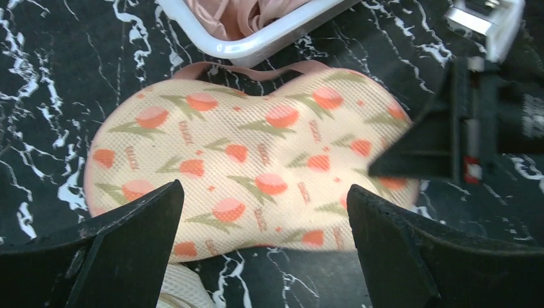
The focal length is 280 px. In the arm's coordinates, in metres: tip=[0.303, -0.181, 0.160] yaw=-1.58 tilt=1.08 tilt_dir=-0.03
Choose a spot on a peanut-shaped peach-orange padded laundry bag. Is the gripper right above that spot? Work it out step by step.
Peanut-shaped peach-orange padded laundry bag: pixel (267, 155)
Spot straight below the gripper: (261, 202)
Offset right in the image ≈ 0.006 m
Offset up in the image ≈ 0.045 m
Image right, in the arm's axes = (cos(yaw), sin(yaw)) = (cos(-1.58), sin(-1.58)) = (-0.009, -1.000)
Image up, in the arm's axes = (-sin(yaw), cos(yaw)) = (1.000, -0.009)
Move = offset right * image right + offset up * image up = 0.006 * (-0.009, -1.000) + 0.045 * (1.000, -0.009) = (0.045, -0.006) m
New position = tip + move = (0.303, -0.181) + (0.045, -0.006) = (0.348, -0.187) m
Length of the move = sqrt(0.045^2 + (-0.006)^2) = 0.045 m
Lined up (within 0.02 m)? 0.045 >= 0.02, so no
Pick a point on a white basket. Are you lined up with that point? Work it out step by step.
White basket: pixel (246, 51)
Spot straight below the gripper: (261, 202)
Offset right in the image ≈ -0.013 m
Offset up in the image ≈ 0.111 m
Image right, in the arm's axes = (cos(yaw), sin(yaw)) = (cos(-1.58), sin(-1.58)) = (-0.009, -1.000)
Image up, in the arm's axes = (-sin(yaw), cos(yaw)) = (1.000, -0.009)
Move = offset right * image right + offset up * image up = -0.013 * (-0.009, -1.000) + 0.111 * (1.000, -0.009) = (0.111, 0.012) m
New position = tip + move = (0.303, -0.181) + (0.111, 0.012) = (0.414, -0.169) m
Length of the move = sqrt(0.111^2 + 0.012^2) = 0.112 m
Lined up (within 0.02 m)? 0.112 >= 0.02, so no
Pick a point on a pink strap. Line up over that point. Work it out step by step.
Pink strap: pixel (308, 67)
Spot straight below the gripper: (261, 202)
Offset right in the image ≈ 0.054 m
Offset up in the image ≈ 0.154 m
Image right, in the arm's axes = (cos(yaw), sin(yaw)) = (cos(-1.58), sin(-1.58)) = (-0.009, -1.000)
Image up, in the arm's axes = (-sin(yaw), cos(yaw)) = (1.000, -0.009)
Move = offset right * image right + offset up * image up = 0.054 * (-0.009, -1.000) + 0.154 * (1.000, -0.009) = (0.154, -0.055) m
New position = tip + move = (0.303, -0.181) + (0.154, -0.055) = (0.457, -0.236) m
Length of the move = sqrt(0.154^2 + (-0.055)^2) = 0.164 m
Lined up before moving (within 0.02 m)? 0.164 >= 0.02, so no
